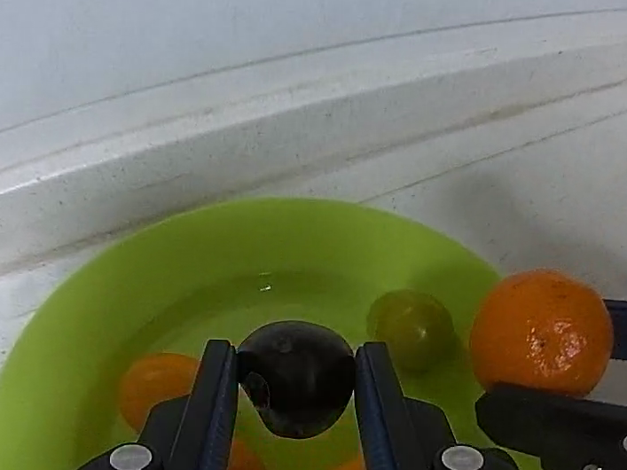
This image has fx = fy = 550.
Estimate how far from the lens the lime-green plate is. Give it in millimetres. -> 198
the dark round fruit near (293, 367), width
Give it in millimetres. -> 25
